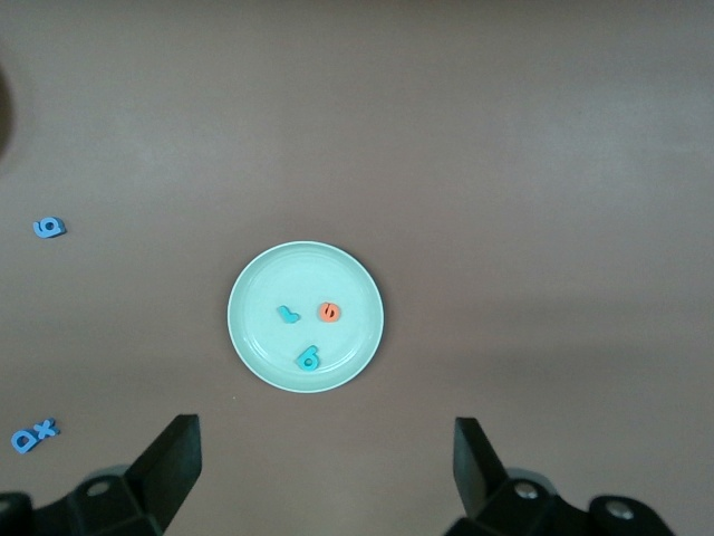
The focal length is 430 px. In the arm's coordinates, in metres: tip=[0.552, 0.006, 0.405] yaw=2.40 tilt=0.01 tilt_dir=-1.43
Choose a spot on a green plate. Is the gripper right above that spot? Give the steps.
Green plate: at (348, 280)
Going straight down, the gripper lands at: (351, 282)
Gap right in the image ≈ -0.003 m
Gap up in the image ≈ 0.002 m
Image right, in the arm's axes = (cos(yaw), sin(yaw)) = (cos(2.40), sin(2.40)) = (-0.737, 0.675)
Image up, in the arm's axes = (-sin(yaw), cos(yaw)) = (-0.675, -0.737)
Move = gap right * image right + gap up * image up = -0.003 * (-0.737, 0.675) + 0.002 * (-0.675, -0.737) = (0.001, -0.003) m
Goal = tip + move = (0.552, 0.006) + (0.001, -0.003) = (0.553, 0.003) m
Length of the move = sqrt(0.001^2 + (-0.003)^2) = 0.003 m
Lined up (within 0.02 m)? 0.003 < 0.02, so yes
